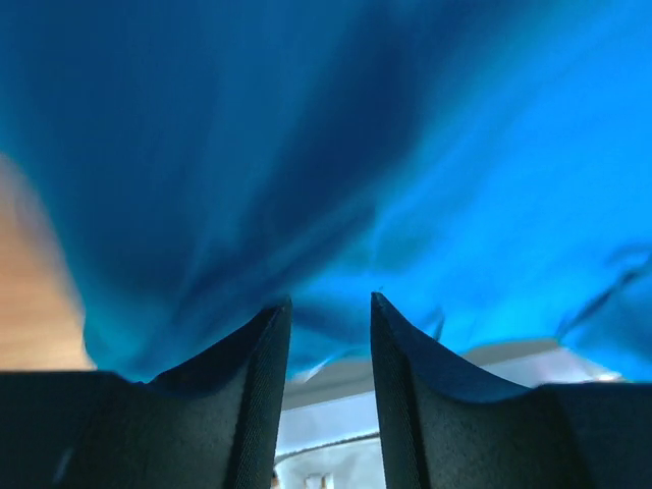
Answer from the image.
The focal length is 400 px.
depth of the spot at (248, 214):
11.1 cm
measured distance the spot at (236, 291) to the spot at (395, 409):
6.9 cm
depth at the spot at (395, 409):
8.8 cm
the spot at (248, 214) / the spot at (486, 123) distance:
6.9 cm
